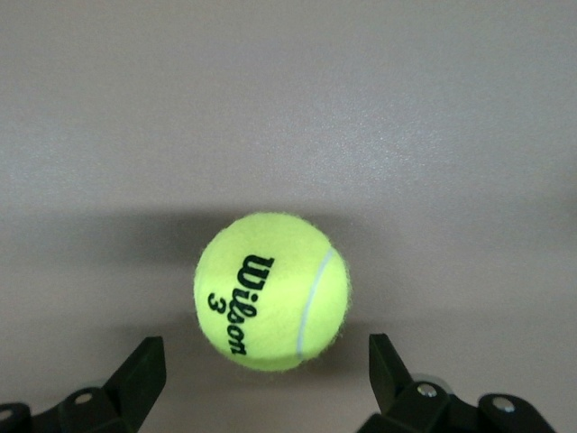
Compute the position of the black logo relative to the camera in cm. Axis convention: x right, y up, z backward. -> (-1.5, -2.2, -13.0)
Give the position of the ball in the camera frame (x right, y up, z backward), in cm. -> (-0.6, -2.6, -12.8)
